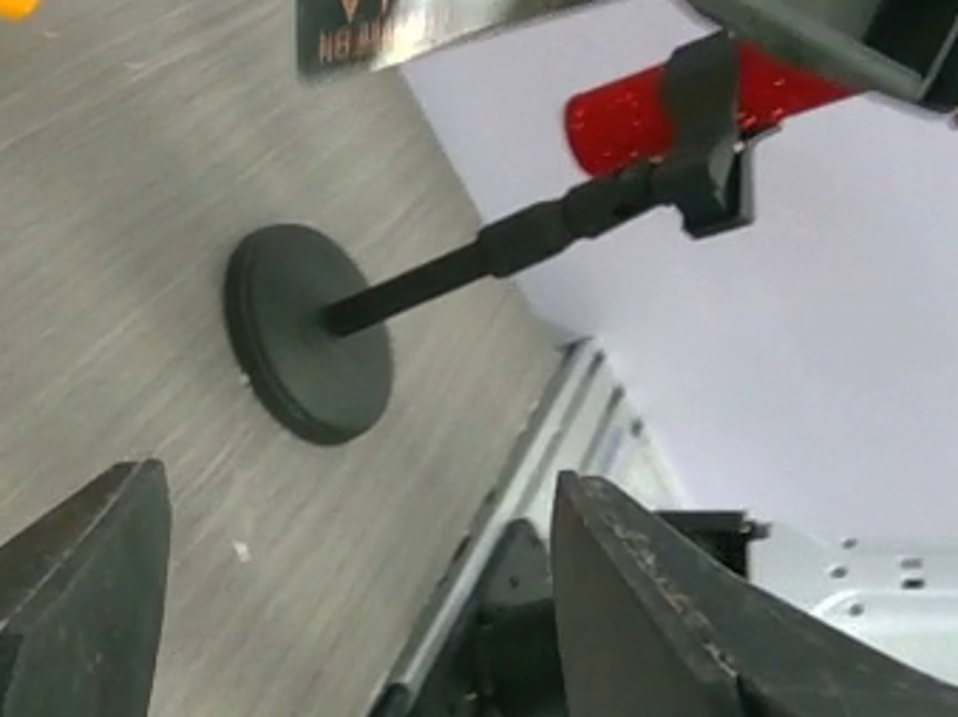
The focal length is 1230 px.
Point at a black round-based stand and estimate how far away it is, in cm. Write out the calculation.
Pixel: (321, 369)
Edge pixels: (258, 234), (359, 434)
Size in pixels = sqrt((359 - 258)^2 + (434 - 234)^2) = 224 px
True size ≈ 10.5 cm
Depth = focal length * true size / size in pixels = 1230 * 10.5 / 224 = 57.7 cm
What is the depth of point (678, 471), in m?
0.893
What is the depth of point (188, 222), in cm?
55.5
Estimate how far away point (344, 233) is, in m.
0.658
